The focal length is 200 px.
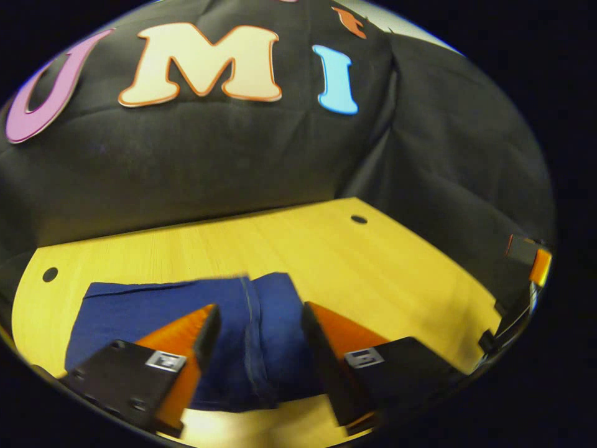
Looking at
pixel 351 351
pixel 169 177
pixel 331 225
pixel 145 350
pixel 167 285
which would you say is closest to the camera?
pixel 145 350

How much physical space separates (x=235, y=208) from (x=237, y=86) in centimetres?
36.4

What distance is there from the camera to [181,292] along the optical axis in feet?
0.822

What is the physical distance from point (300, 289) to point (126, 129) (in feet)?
1.601

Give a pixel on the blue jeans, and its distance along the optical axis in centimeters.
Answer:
[234, 317], 23.1 centimeters

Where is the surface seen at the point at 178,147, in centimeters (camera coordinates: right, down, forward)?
(-24.5, -18.9, 33.8)

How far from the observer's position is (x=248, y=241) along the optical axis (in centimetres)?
42.5

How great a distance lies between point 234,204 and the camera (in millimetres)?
518

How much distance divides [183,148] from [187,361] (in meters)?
0.432

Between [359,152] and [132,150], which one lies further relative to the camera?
[359,152]

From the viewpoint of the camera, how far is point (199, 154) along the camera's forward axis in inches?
14.79

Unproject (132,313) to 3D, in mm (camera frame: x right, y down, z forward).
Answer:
(-233, 152, 184)

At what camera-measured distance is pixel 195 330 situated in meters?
0.092

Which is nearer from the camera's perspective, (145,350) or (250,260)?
(145,350)

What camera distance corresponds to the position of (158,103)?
0.814ft

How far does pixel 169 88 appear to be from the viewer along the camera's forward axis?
0.785 ft

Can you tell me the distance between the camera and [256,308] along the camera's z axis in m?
0.250

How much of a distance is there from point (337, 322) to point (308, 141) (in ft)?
1.750

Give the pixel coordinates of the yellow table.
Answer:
[371, 267]
